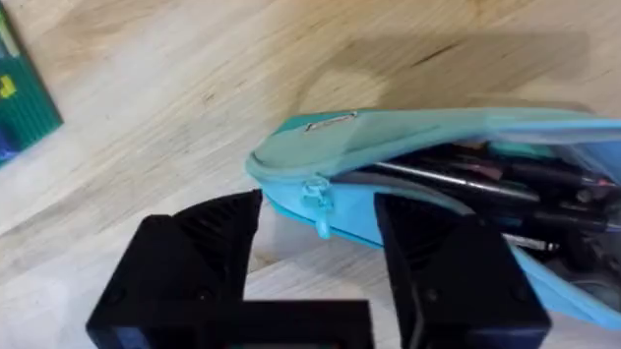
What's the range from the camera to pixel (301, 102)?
I'd estimate 28 centimetres.
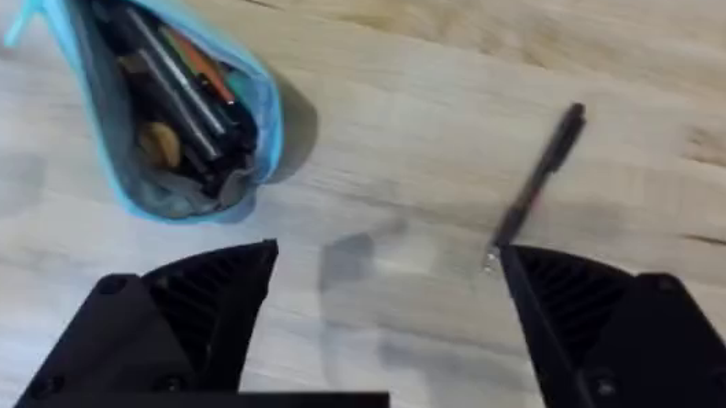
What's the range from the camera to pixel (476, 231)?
I'd estimate 39 centimetres.
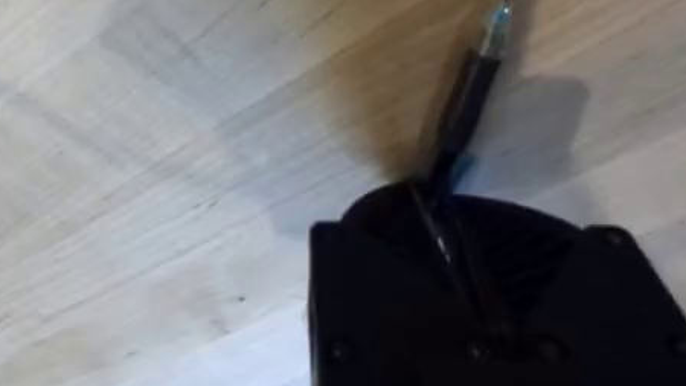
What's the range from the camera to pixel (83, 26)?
I'd estimate 16 centimetres.
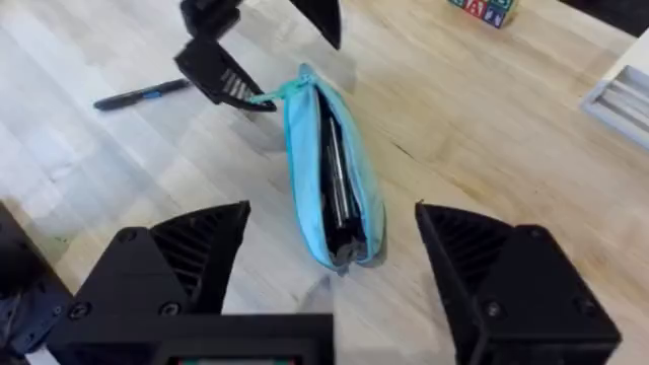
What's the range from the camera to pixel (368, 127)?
I'd estimate 47 centimetres.
